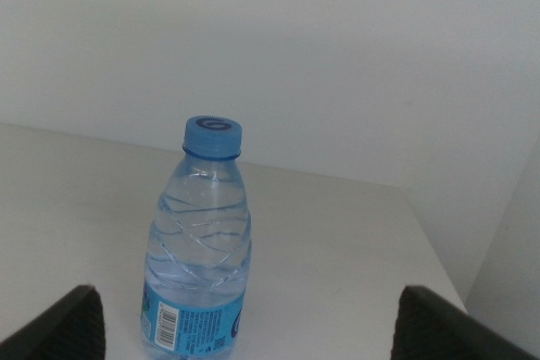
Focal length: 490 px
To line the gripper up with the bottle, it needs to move 2 centimeters to the left.
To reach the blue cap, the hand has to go left.
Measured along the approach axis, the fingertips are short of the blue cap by 16 centimeters.
